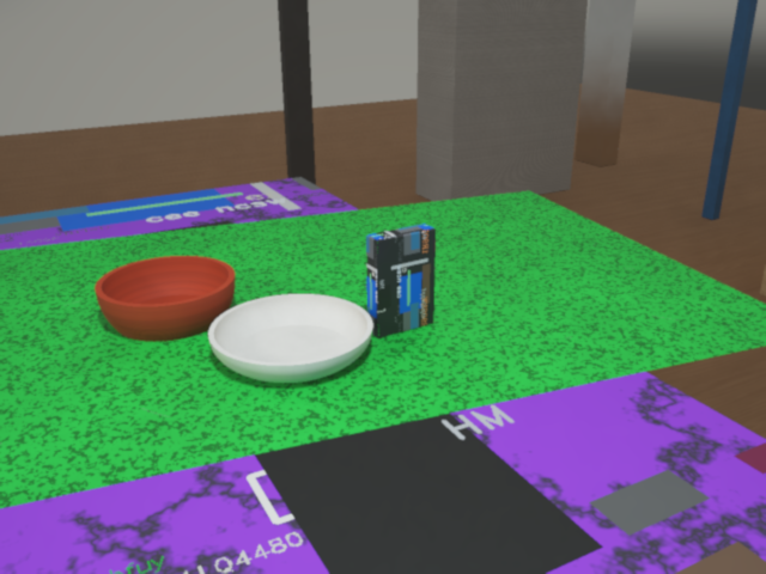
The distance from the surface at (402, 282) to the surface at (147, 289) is 18.9 cm.
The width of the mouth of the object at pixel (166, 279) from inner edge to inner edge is 8.2 cm.
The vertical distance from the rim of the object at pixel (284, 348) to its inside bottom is 1.6 cm.
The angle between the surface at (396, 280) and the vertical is 0°.
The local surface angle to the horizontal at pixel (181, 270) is 79°.
